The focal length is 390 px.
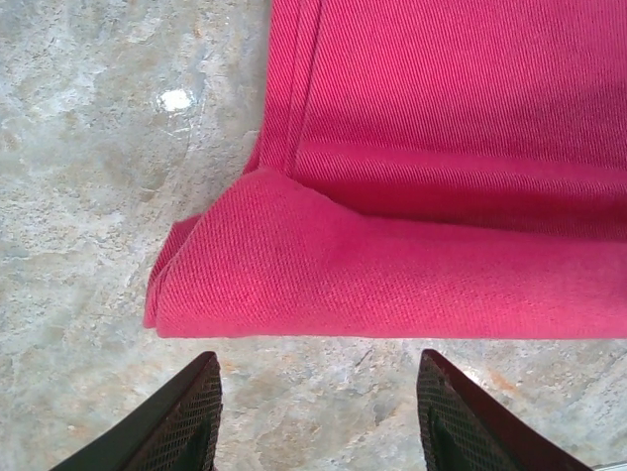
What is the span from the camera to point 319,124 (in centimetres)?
18.0

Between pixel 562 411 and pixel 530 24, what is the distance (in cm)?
24.1

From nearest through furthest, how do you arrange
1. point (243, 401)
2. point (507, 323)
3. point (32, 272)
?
point (507, 323), point (32, 272), point (243, 401)

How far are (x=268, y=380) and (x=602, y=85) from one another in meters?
0.23

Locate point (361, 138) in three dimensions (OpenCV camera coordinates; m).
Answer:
(0.022, -0.045, 0.181)

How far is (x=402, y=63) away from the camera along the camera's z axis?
171 millimetres

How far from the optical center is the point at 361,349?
237 mm

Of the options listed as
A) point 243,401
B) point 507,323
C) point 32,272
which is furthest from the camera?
point 243,401

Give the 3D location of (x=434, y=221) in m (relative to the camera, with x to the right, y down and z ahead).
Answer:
(0.057, -0.006, 0.183)

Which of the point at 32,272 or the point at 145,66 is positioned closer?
the point at 145,66

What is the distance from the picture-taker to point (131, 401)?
248 millimetres

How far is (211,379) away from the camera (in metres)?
0.09

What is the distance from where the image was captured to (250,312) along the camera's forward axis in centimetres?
12.8

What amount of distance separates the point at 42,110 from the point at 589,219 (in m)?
0.27

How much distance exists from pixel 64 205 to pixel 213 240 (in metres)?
0.12

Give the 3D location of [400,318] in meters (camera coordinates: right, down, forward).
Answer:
(0.029, 0.028, 0.128)

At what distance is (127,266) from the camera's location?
21.4 centimetres

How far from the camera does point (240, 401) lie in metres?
0.25

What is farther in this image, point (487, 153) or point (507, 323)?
point (487, 153)

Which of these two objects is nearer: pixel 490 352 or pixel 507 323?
pixel 507 323

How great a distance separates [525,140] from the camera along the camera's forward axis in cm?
18.0

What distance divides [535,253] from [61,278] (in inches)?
9.21

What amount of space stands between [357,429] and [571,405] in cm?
14.5
